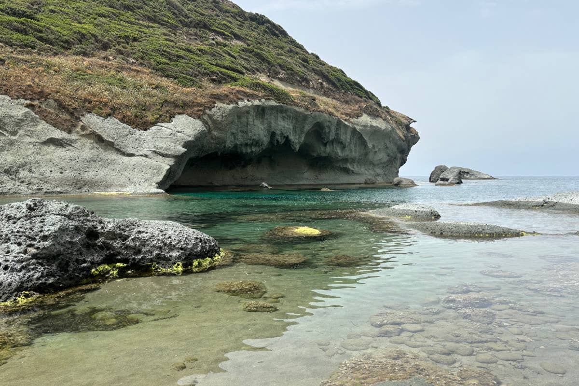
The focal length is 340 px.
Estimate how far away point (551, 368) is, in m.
3.748
